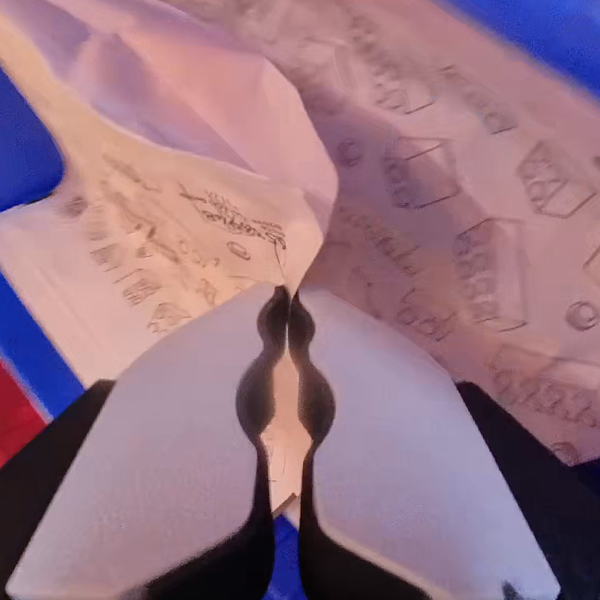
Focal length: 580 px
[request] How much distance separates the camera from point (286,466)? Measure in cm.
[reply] Approximately 18.9 cm.
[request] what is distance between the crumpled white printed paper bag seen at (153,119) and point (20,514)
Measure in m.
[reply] About 0.095 m.
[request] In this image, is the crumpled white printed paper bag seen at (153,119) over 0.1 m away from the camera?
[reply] yes
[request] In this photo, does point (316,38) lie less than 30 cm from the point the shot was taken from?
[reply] yes
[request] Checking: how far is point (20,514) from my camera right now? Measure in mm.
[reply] That's 71 mm.
